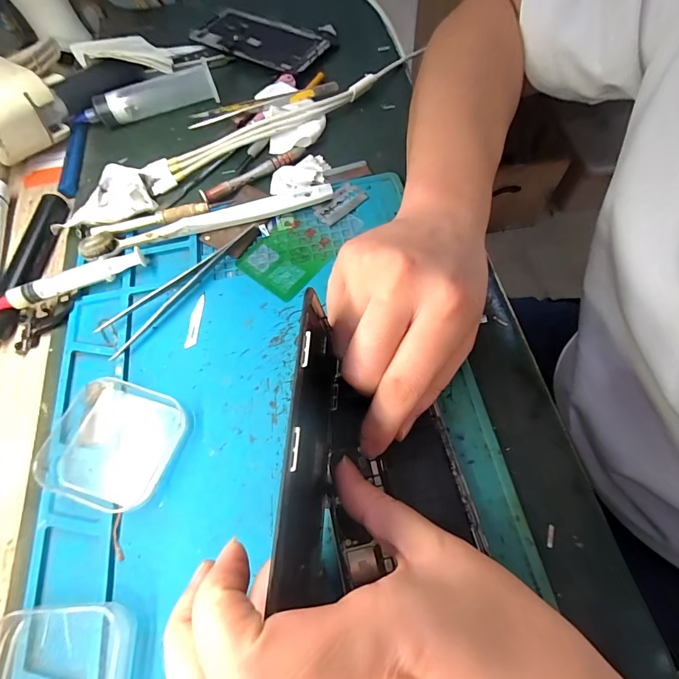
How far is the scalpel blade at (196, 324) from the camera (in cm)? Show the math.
Edges: (201, 294), (190, 348)
Real span ≈ 3.7 cm
Apparent span = √((201 − 190)² + (348 − 294)²) = 55 px
Focal length ≈ 370 px
Depth = focal length × real span ÷ apparent span = 370 × 3.7 ÷ 55 = 24.9 cm
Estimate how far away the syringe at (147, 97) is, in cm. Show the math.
Edges: (74, 120), (211, 73)
Real span ≈ 13.2 cm
Apparent span = √((211 − 74)² + (120 − 73)²) = 145 px
Depth = focal length × real span ÷ apparent span = 370 × 13.2 ÷ 145 = 33.7 cm
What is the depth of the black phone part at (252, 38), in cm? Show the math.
Edges: (201, 26), (318, 58)
Real span ≈ 12.3 cm
Apparent span = √((318 − 201)² + (58 − 26)²) = 121 px
Depth = focal length × real span ÷ apparent span = 370 × 12.3 ÷ 121 = 37.6 cm
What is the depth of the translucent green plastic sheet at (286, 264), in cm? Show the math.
Edges: (321, 223), (261, 286)
Real span ≈ 6.1 cm
Apparent span = √((321 − 261)² + (286 − 223)²) = 87 px
Depth = focal length × real span ÷ apparent span = 370 × 6.1 ÷ 87 = 25.9 cm
